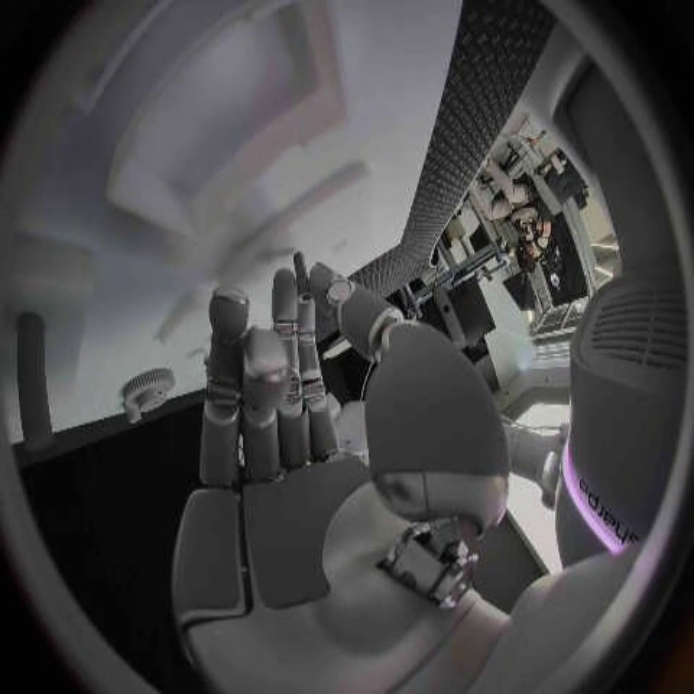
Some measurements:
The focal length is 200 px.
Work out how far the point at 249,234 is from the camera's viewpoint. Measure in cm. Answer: 9.5 cm
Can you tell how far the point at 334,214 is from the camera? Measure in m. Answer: 0.117 m
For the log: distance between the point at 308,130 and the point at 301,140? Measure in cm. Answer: 0.5 cm
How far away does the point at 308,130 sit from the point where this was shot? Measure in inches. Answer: 2.4 in
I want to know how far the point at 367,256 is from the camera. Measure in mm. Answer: 229 mm
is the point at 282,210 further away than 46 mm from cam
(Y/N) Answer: Y
